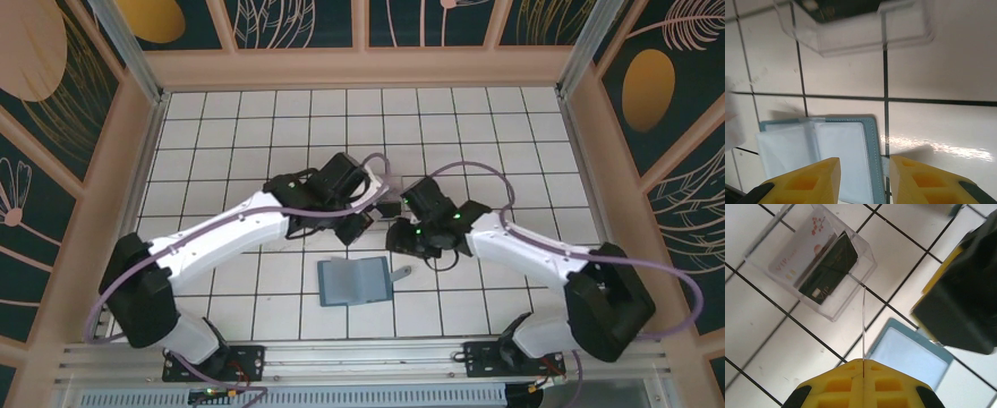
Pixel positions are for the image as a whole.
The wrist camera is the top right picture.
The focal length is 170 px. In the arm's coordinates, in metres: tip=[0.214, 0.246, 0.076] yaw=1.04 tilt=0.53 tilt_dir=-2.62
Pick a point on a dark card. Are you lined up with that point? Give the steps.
Dark card: at (839, 6)
Where the gripper would land: (898, 127)
Offset right in the image ≈ -0.040 m
Offset up in the image ≈ 0.100 m
Image right, in the arm's axes = (cos(yaw), sin(yaw)) = (cos(1.04), sin(1.04)) = (0.506, 0.862)
Image up, in the arm's axes = (-sin(yaw), cos(yaw)) = (-0.862, 0.506)
Move = offset right * image right + offset up * image up = -0.040 * (0.506, 0.862) + 0.100 * (-0.862, 0.506) = (-0.106, 0.016) m
Target = tip + move = (0.214, 0.246) + (-0.106, 0.016) = (0.108, 0.262) m
Distance to move = sqrt((-0.106)^2 + 0.016^2) = 0.107 m
Lined up (within 0.02 m)? 0.107 >= 0.02, so no
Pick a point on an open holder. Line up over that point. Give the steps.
Open holder: at (831, 148)
Where the gripper would land: (898, 127)
Offset right in the image ≈ -0.070 m
Offset up in the image ≈ -0.032 m
Image right, in the arm's axes = (cos(yaw), sin(yaw)) = (cos(1.04), sin(1.04)) = (0.506, 0.862)
Image up, in the arm's axes = (-sin(yaw), cos(yaw)) = (-0.862, 0.506)
Move = offset right * image right + offset up * image up = -0.070 * (0.506, 0.862) + (-0.032) * (-0.862, 0.506) = (-0.008, -0.077) m
Target = tip + move = (0.214, 0.246) + (-0.008, -0.077) = (0.206, 0.169) m
Distance to move = sqrt((-0.008)^2 + (-0.077)^2) = 0.077 m
Lined up before moving (within 0.02 m)? 0.077 >= 0.02, so no
